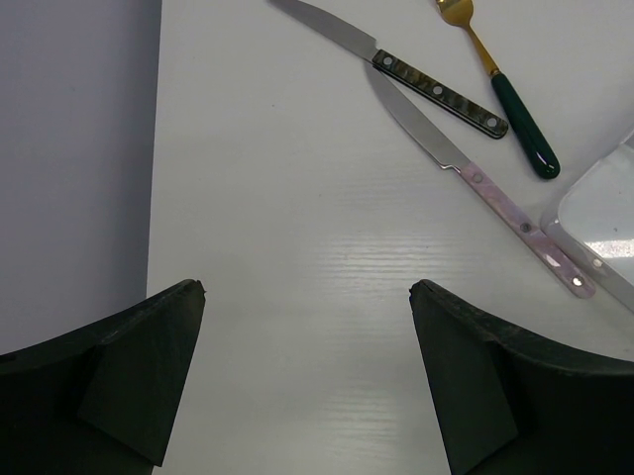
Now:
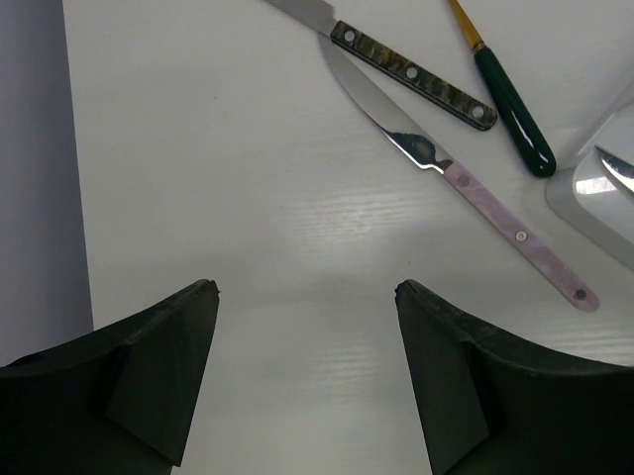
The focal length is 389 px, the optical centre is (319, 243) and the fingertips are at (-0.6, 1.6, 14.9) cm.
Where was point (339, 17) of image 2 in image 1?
[380, 47]
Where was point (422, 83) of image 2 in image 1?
[446, 99]
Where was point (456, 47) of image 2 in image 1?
[476, 74]
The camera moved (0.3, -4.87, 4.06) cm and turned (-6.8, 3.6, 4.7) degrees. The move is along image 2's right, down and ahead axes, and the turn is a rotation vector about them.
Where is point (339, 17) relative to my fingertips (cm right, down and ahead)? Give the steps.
Same point in image 1: (380, 47)
Lens distortion: small
With the camera's turn undone = (380, 47) rotated by (6.8, -3.6, -4.7) degrees = (339, -17)
Disparity in y = -17 − 17 = -34 px
Pixels from centre = -17 − 243 = -260 px
Depth = (focal length × move down − pixels from centre × move ahead) ÷ disparity = (389 × (-4.87) − (-260) × 4.06) ÷ (-34) = (-1894.43 − (-1055.6)) ÷ (-34) = -838.83 ÷ (-34) = 24.7 cm
Right of the camera = (x − centre x) × depth ÷ focal length = (339 − 319) × 24.7 ÷ 389 = 1.3 cm
Down from the camera = (y − centre y) × depth ÷ focal length = (17 − 243) × 24.7 ÷ 389 = -14.4 cm
Offset = (right, down, depth) − fingertips = (1.3, -14.4, 24.7) − (-0.6, 1.6, 14.9) = (1.9, -16.0, 9.8) cm
Is that point where the fingertips would close? no
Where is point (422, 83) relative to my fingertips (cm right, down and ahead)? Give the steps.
Same point in image 1: (446, 99)
Lens distortion: small
With the camera's turn undone = (446, 99) rotated by (6.8, -3.6, -4.7) degrees = (411, 38)
Disparity in y = 38 − 83 = -45 px
Pixels from centre = 38 − 243 = -205 px
Depth = (focal length × move down − pixels from centre × move ahead) ÷ disparity = (389 × (-4.87) − (-205) × 4.06) ÷ (-45) = (-1894.43 − (-832.3)) ÷ (-45) = -1062.13 ÷ (-45) = 23.6 cm
Right of the camera = (x − centre x) × depth ÷ focal length = (422 − 319) × 23.6 ÷ 389 = 6.2 cm
Down from the camera = (y − centre y) × depth ÷ focal length = (83 − 243) × 23.6 ÷ 389 = -9.7 cm
Offset = (right, down, depth) − fingertips = (6.2, -9.7, 23.6) − (-0.6, 1.6, 14.9) = (6.8, -11.3, 8.7) cm
Is that point where the fingertips would close? no
